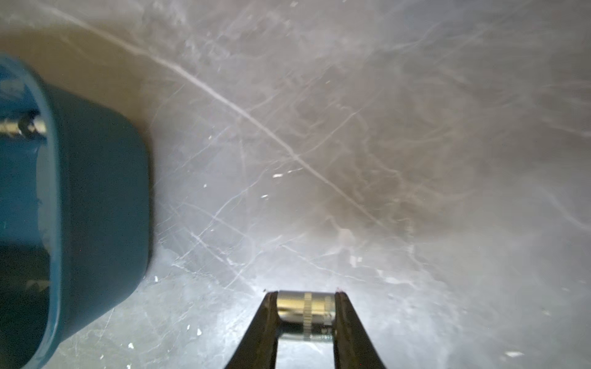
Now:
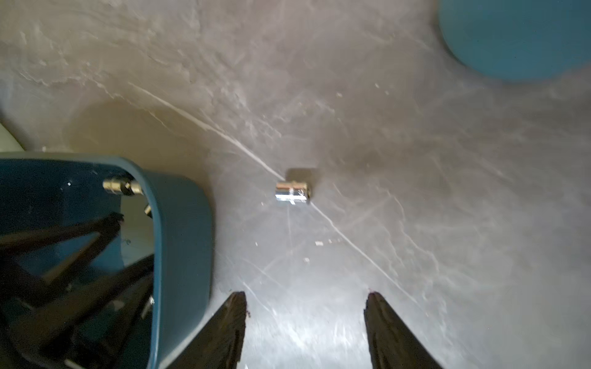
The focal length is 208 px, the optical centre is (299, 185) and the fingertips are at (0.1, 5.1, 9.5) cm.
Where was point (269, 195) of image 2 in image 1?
[217, 126]
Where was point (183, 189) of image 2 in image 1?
[104, 114]
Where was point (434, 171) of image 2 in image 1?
[396, 83]
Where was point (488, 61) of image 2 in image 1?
out of view
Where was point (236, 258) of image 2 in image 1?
[181, 206]
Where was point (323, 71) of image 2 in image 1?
out of view
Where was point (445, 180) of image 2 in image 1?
[407, 91]
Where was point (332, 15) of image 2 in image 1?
out of view
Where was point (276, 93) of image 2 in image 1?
[222, 6]
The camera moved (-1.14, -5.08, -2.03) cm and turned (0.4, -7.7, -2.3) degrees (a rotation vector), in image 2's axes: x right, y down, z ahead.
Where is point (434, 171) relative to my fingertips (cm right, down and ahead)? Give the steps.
In image 1: (396, 83)
Lens distortion: small
Corrected for the turn = (396, 83) rotated by (-0.4, 7.7, 2.3) degrees = (437, 82)
Shift in y = 82 - 171 = -89 px
Pixels from centre = 82 - 185 = -103 px
Depth = (focal length · move down - pixels from centre · move ahead) / shift = (208 · (-5.08) - (-103) · (-2.03)) / (-89) = (-1056.64 - 209.09) / (-89) = -1265.73 / (-89) = 14.2 cm
Right of the camera = (x - centre x) · depth / focal length = (434 - 299) · 14.2 / 208 = 9.2 cm
Down from the camera = (y - centre y) · depth / focal length = (171 - 185) · 14.2 / 208 = -1.0 cm
From the fingertips = (right, down, depth) - fingertips = (9.2, -1.0, 14.2) - (0.1, 5.1, 9.5) = (9.1, -6.1, 4.7) cm
Would the fingertips close on that exact spot? no
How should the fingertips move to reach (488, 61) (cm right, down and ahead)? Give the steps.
In image 1: out of view, so can't triangulate
Estimated depth ≈ 13.4 cm
Right of the camera ≈ 12.2 cm
Down from the camera ≈ -7.5 cm
From the fingertips = (right, down, depth) - fingertips = (12.2, -7.5, 13.4) - (0.1, 5.1, 9.5) = (12.1, -12.6, 3.9) cm
Would the fingertips close on that exact spot? no
